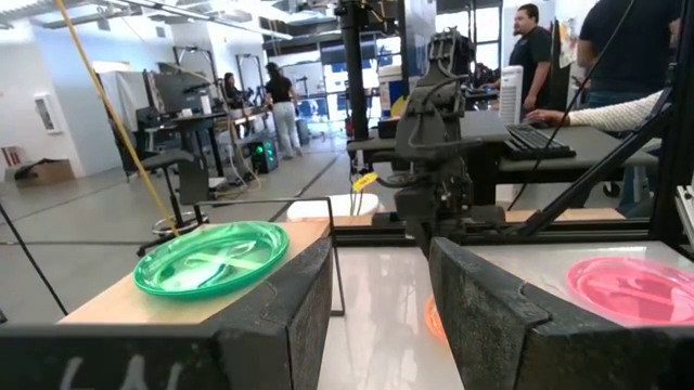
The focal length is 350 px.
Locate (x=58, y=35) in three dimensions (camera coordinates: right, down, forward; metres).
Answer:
(-3.826, -2.138, 4.555)

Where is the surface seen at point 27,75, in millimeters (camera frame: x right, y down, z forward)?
(-4160, -1587, 4490)

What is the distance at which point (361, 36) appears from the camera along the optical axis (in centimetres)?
104.8

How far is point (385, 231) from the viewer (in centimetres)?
72.6

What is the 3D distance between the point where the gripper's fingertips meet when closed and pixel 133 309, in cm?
29.9

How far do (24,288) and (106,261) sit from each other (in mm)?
468

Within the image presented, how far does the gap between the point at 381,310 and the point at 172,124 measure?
3757 mm

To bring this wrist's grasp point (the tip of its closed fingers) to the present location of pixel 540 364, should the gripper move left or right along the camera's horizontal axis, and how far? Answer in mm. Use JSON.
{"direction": "right", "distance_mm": 19}

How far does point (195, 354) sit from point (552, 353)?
4.8cm

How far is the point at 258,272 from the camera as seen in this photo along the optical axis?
1.100 ft

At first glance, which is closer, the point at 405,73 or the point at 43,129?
the point at 405,73

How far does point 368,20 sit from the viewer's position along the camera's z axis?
1.018 meters

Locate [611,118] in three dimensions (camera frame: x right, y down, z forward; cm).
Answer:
(81.3, -24.7, 107.8)

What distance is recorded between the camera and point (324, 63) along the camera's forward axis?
4.576 meters

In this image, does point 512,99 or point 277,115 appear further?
point 277,115

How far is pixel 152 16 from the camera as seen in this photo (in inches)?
175.47

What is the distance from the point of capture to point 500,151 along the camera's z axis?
2.998ft

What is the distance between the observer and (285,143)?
4663 mm

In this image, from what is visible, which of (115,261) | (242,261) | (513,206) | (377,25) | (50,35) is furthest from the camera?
(50,35)

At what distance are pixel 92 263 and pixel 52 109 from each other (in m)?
3.382

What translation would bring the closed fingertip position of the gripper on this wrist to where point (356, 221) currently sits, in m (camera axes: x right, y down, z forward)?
(0.005, 0.034, 0.691)

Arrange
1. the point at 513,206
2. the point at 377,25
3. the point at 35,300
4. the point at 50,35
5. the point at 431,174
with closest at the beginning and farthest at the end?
the point at 431,174 < the point at 513,206 < the point at 377,25 < the point at 35,300 < the point at 50,35

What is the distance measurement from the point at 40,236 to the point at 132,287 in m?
3.868

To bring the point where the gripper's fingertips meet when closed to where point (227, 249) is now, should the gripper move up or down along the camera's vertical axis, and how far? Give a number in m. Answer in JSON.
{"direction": "down", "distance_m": 0.039}

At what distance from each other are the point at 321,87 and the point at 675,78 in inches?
176.25

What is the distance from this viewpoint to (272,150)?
14.969 ft

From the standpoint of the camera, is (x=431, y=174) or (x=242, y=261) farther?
(x=431, y=174)
